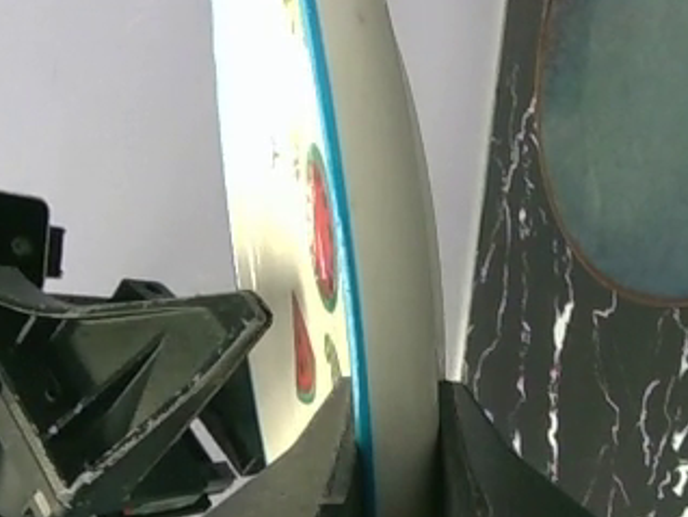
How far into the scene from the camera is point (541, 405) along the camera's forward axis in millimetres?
476

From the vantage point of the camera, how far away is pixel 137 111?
0.579 m

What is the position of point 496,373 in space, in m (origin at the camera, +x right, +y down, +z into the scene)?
(0.097, 0.073, 0.530)

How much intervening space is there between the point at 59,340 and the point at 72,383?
15mm

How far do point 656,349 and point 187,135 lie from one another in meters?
0.348

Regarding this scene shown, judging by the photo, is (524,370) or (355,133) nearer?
(355,133)

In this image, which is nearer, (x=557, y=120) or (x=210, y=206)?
(x=557, y=120)

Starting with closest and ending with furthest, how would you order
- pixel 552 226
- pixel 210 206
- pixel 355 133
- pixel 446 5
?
pixel 355 133 → pixel 552 226 → pixel 210 206 → pixel 446 5

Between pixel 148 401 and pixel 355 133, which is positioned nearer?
pixel 355 133

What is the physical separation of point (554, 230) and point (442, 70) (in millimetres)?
209

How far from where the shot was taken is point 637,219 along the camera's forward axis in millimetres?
340

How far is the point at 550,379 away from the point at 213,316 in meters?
0.271

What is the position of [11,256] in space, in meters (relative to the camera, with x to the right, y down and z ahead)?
(-0.132, -0.001, 0.348)

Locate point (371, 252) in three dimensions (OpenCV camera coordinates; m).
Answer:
(0.004, -0.001, 0.110)

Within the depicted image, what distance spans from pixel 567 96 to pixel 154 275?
0.320m

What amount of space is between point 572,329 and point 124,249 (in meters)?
0.303

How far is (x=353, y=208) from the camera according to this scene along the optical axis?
0.110 metres

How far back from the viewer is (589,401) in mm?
434

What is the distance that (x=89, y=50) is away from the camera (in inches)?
22.35

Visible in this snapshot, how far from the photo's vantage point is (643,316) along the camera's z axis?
15.78 inches

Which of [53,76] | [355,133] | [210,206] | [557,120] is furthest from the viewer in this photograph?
[210,206]

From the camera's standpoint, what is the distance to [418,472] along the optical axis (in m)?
0.114

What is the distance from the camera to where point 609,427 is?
0.415m
